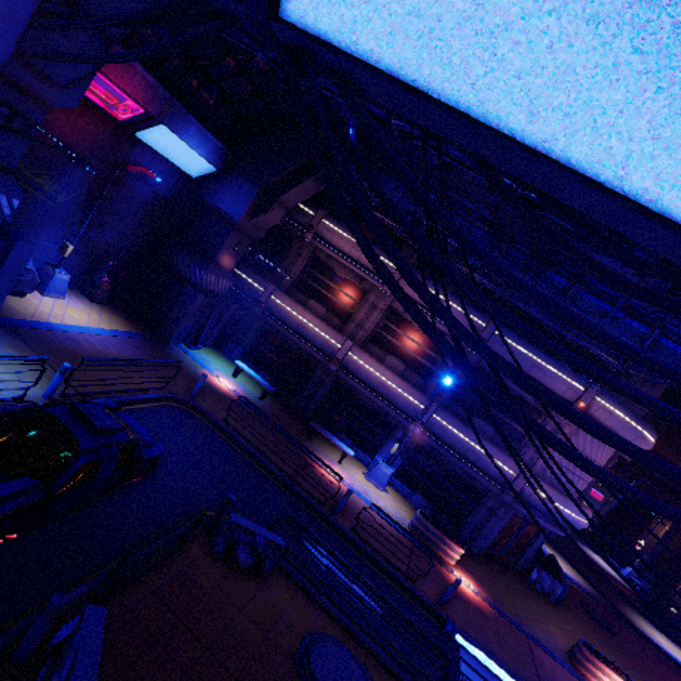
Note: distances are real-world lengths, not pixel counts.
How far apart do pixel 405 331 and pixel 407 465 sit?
6.61 meters

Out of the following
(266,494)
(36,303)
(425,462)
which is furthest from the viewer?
(425,462)

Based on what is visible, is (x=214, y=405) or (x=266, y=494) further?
(x=214, y=405)

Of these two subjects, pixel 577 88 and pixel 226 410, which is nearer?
pixel 577 88

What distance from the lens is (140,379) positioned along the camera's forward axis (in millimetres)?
16212

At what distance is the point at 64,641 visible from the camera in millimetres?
6329

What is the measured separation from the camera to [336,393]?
24.8 metres

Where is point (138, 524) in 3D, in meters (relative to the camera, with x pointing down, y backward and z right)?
(4.04, -10.20, -4.47)

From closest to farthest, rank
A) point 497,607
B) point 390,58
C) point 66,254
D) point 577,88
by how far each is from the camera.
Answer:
point 577,88, point 390,58, point 66,254, point 497,607

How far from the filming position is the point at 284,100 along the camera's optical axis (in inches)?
726

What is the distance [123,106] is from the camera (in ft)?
52.1

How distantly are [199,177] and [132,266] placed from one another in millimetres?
5275

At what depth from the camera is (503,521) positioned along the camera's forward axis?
74.2 feet

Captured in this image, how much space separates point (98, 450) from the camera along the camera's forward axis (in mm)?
8735

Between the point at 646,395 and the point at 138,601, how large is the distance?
845cm

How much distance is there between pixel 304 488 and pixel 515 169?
14390 mm

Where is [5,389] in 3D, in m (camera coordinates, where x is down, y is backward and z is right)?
(1.11, -10.32, -7.67)

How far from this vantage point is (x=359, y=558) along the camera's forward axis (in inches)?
609

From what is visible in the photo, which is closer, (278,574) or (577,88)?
(577,88)

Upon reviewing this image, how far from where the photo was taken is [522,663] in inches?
626

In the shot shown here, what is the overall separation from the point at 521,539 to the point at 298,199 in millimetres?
19758

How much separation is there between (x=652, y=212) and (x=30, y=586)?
31.4 feet

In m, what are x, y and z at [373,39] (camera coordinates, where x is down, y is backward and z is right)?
(-2.77, -4.36, 0.28)
